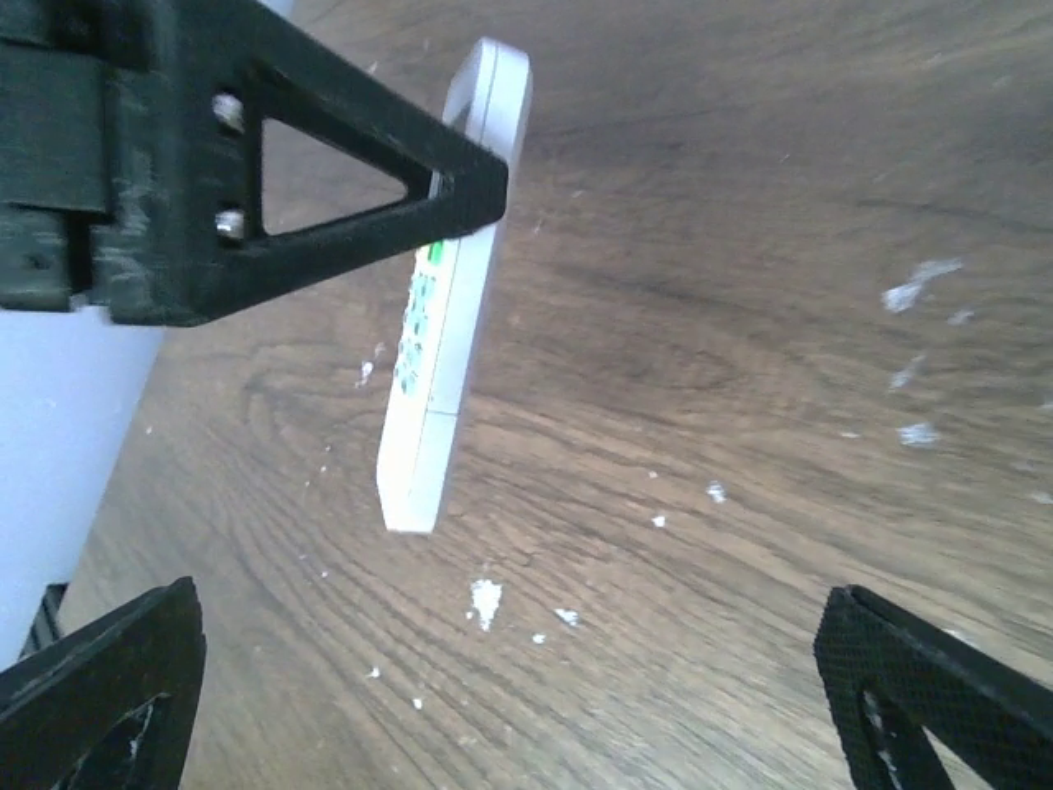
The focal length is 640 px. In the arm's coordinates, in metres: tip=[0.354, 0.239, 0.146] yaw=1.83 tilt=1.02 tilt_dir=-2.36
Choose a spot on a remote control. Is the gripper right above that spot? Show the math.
Remote control: pixel (487, 99)
Going straight down, the gripper lands at: (811, 642)
Gap right in the image ≈ -0.017 m
Gap up in the image ≈ 0.122 m
Image right, in the arm's axes = (cos(yaw), sin(yaw)) = (cos(1.83), sin(1.83)) = (-0.256, 0.967)
Image up, in the arm's axes = (-sin(yaw), cos(yaw)) = (-0.967, -0.256)
Move = gap right * image right + gap up * image up = -0.017 * (-0.256, 0.967) + 0.122 * (-0.967, -0.256) = (-0.114, -0.048) m
New position = tip + move = (0.354, 0.239) + (-0.114, -0.048) = (0.240, 0.191) m
Distance to move = sqrt((-0.114)^2 + (-0.048)^2) = 0.124 m
Lined up (within 0.02 m)? 0.124 >= 0.02, so no
